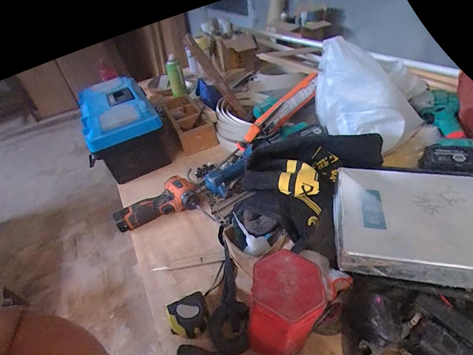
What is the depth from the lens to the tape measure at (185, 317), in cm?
47.1
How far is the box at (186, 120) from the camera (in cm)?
95.5
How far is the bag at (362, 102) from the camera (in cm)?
69.1
